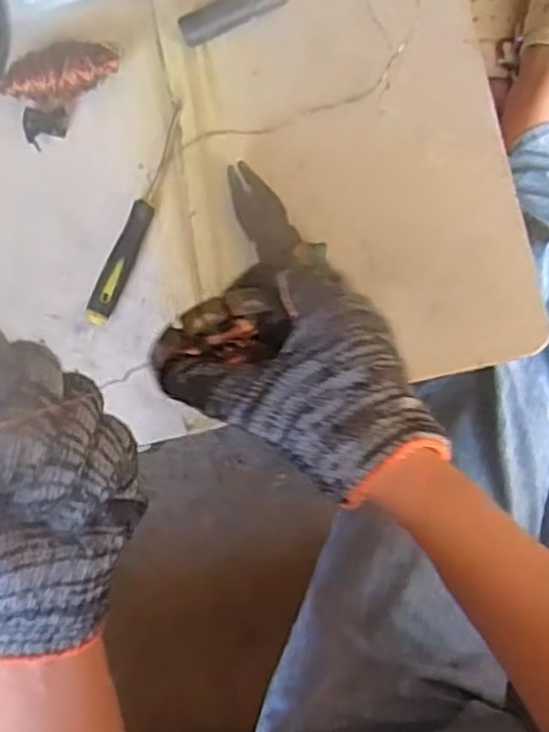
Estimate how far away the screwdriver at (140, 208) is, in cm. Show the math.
Edge pixels: (182, 108), (90, 323)
Actual size across the view ≈ 15.7 cm
Apparent size = sqrt((182 - 90)^2 + (323 - 108)^2) = 234 px
Focal length ≈ 720 px
Distance from the camera = focal length * actual size / apparent size = 720 * 15.7 / 234 = 48.3 cm
